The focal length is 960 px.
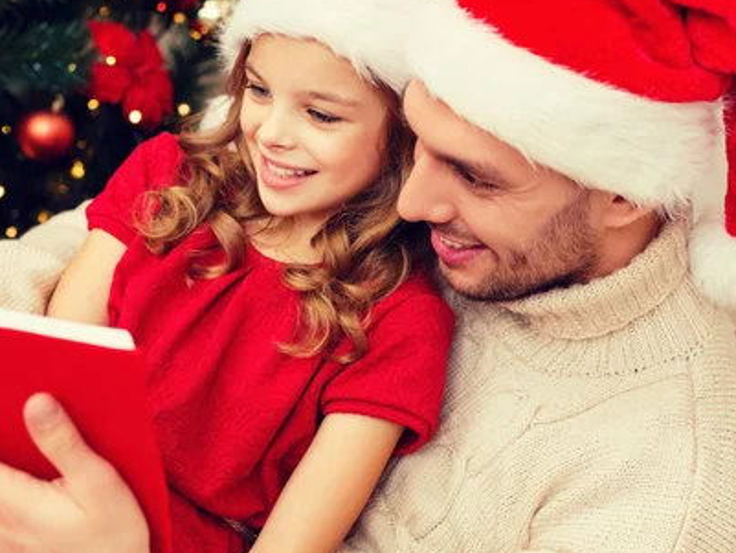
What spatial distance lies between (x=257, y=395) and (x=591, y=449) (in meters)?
0.41

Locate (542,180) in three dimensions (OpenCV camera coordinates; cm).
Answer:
(19, -11, 107)

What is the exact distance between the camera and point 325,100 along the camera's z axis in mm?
1175

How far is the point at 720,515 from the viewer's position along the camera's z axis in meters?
0.99

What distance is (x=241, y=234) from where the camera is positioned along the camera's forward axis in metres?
1.30

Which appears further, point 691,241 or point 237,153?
point 237,153

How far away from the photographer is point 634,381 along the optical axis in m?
1.10

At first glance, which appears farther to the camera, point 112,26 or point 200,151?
point 112,26

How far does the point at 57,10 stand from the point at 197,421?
3.35ft

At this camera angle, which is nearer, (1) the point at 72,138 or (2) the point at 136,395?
(2) the point at 136,395

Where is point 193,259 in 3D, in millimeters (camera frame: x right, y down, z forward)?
(-237, -22, 1296)

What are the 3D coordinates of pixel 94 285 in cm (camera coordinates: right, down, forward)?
(-39, 1, 134)

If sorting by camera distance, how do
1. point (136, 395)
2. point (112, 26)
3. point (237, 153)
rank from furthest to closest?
point (112, 26)
point (237, 153)
point (136, 395)

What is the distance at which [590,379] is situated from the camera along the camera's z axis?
113 centimetres

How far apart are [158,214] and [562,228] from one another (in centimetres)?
56

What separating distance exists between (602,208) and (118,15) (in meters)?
1.19

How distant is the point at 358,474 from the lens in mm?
1126

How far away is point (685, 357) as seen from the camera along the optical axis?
3.60 ft

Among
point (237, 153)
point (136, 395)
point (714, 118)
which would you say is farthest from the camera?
point (237, 153)

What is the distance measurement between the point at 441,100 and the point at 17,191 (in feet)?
4.04

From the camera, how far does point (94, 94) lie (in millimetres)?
1841

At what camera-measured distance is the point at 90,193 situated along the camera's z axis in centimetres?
203

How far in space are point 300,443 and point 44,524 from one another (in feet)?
1.60
